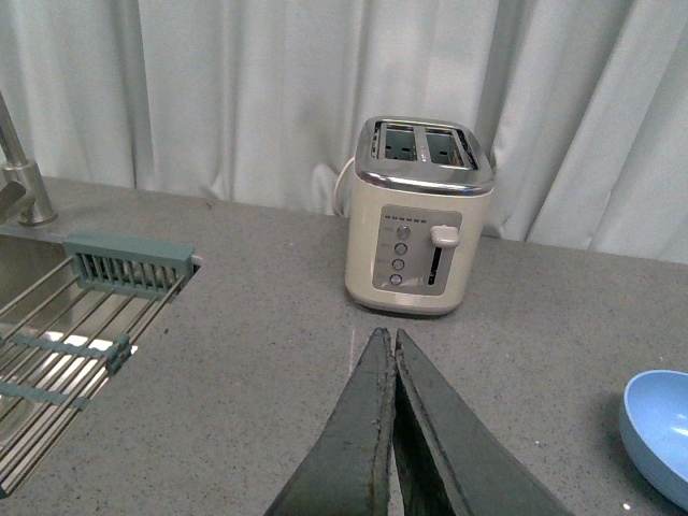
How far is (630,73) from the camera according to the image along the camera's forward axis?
21.29 inches

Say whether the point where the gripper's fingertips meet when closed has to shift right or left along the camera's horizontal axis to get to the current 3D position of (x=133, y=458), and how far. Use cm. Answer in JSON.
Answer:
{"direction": "left", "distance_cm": 18.8}

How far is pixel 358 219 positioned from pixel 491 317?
22.2 cm

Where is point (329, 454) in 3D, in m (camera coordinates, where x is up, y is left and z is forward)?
(-0.028, 0.002, 0.063)

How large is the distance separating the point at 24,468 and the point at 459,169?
1.665 feet

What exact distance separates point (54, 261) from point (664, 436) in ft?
2.70

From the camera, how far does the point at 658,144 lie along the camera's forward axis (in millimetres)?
594

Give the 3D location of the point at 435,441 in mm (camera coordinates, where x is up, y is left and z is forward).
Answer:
(-27, -14, 66)

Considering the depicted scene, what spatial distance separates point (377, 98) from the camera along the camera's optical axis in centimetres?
64.9

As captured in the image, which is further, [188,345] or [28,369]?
[28,369]

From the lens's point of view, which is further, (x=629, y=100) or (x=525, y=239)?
(x=525, y=239)

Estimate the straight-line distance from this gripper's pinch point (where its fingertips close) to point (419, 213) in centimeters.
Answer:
35.1

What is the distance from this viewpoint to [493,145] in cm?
62.6

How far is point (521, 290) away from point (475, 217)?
209 millimetres

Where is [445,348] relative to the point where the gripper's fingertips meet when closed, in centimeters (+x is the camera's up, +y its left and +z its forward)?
(-7.8, -10.7, 39.1)

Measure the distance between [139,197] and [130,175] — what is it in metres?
0.05

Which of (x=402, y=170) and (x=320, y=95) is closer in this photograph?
(x=402, y=170)

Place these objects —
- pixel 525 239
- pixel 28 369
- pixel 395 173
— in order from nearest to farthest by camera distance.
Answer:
pixel 395 173 → pixel 28 369 → pixel 525 239

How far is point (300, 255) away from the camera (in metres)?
0.64

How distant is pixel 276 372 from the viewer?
0.45 metres

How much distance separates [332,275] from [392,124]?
22.5 centimetres

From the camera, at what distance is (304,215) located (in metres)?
0.76

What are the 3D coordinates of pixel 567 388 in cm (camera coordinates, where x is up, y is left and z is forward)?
(-13.2, -23.8, 45.4)

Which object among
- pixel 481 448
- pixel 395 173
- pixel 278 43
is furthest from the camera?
pixel 278 43

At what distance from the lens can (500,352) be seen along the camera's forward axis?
495 mm

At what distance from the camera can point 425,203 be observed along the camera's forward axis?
1.421 feet

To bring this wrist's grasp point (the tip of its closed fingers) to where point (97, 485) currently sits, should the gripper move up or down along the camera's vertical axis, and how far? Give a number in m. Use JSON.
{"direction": "down", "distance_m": 0.158}
